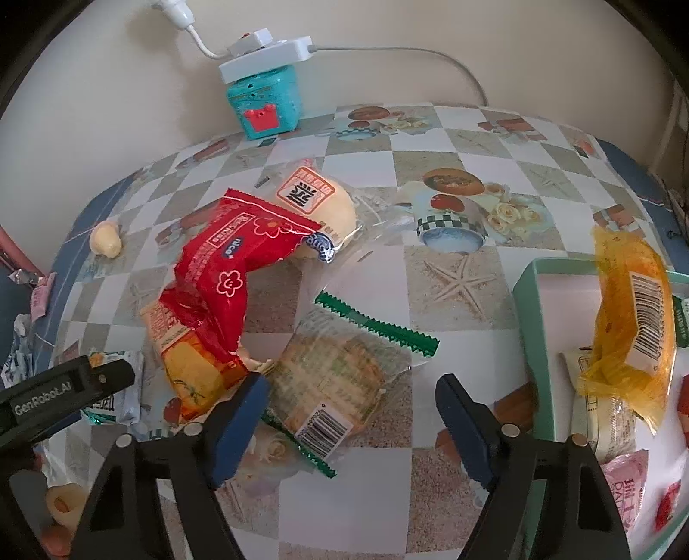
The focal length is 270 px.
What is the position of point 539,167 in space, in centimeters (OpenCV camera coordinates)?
(20.2, -14.5, 19.9)

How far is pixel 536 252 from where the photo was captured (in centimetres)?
15.4

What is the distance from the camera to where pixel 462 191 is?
0.189m

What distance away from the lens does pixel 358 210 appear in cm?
19.0

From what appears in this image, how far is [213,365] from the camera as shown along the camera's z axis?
0.376 ft

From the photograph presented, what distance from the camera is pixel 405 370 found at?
0.130 meters

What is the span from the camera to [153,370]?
0.151 m

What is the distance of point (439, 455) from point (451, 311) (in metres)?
0.079

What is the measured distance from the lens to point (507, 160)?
20.7cm

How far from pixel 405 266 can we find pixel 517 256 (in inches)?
3.26

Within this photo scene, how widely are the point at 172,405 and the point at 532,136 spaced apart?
1.514 ft

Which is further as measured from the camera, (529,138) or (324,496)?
(529,138)

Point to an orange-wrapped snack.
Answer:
(631, 318)

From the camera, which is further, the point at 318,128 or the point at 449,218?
the point at 318,128

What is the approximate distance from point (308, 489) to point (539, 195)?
0.921ft

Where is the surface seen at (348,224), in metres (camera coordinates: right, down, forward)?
(-0.001, -0.046, 0.148)

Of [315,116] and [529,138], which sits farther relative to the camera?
[315,116]

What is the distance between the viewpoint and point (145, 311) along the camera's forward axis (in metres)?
0.144
